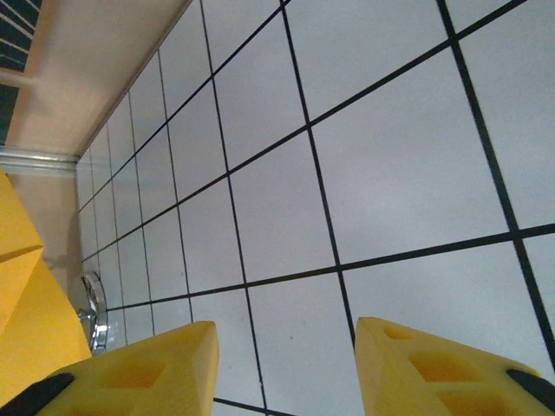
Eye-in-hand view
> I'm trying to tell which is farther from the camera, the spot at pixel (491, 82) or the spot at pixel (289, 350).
the spot at pixel (289, 350)
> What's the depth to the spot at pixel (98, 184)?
59.2 cm
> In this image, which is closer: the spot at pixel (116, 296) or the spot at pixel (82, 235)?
the spot at pixel (116, 296)
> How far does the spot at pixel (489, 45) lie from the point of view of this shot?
15.9 cm
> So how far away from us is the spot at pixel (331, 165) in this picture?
22.5 cm
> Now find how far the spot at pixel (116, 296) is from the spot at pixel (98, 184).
20.2 cm
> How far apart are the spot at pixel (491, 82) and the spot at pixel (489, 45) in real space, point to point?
1.8 cm
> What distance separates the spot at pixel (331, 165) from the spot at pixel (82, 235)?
60.8 cm
